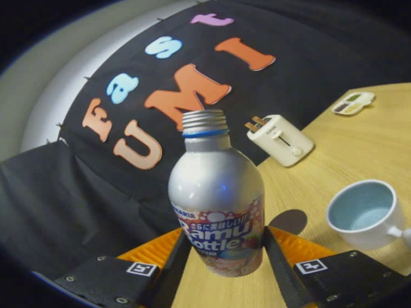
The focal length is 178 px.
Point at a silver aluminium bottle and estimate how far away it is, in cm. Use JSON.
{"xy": [217, 192], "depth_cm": 10.0}
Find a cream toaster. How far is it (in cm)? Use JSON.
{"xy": [280, 140], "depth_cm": 50.3}
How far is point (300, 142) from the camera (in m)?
0.496
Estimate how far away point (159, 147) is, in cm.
104.7
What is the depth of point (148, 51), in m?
0.751
